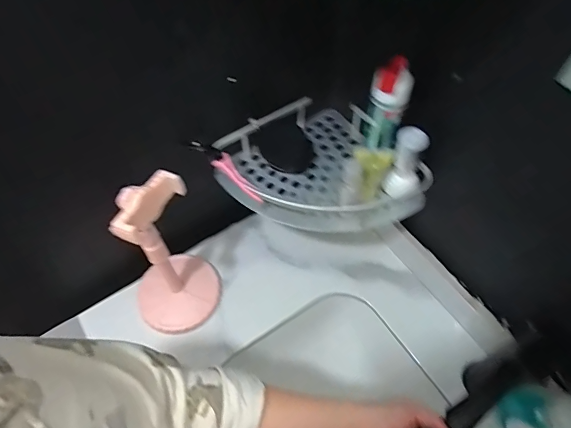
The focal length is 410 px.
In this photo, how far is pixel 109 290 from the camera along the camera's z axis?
0.641 m

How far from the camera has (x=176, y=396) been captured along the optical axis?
1.115 ft

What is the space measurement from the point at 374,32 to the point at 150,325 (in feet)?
1.637

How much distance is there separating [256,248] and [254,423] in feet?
1.089

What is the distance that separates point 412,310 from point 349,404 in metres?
0.213

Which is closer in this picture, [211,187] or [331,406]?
[331,406]

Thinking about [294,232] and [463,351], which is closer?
[463,351]

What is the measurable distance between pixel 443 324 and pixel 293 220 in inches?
10.21

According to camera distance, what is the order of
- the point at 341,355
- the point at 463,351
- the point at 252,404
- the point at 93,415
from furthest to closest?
1. the point at 341,355
2. the point at 463,351
3. the point at 252,404
4. the point at 93,415

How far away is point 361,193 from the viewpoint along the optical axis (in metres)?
0.498

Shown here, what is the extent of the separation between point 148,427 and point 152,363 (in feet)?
0.167

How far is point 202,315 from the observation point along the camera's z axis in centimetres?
59.7

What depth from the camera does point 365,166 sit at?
1.585 ft

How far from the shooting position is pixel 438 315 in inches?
22.74

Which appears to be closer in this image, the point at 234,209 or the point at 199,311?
the point at 199,311

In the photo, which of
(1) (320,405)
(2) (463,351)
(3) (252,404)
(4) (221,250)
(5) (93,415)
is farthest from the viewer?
(4) (221,250)

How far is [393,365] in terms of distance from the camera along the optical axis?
722 millimetres

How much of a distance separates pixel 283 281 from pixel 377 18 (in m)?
0.390

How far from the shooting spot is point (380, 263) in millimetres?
636

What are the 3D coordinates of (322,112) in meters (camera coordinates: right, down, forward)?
(0.056, -0.154, 0.623)

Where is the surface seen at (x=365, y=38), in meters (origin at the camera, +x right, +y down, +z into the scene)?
(0.100, -0.221, 0.511)

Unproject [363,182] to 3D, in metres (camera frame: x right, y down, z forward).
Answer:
(0.095, -0.039, 0.497)

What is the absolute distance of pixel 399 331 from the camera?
59.6 centimetres
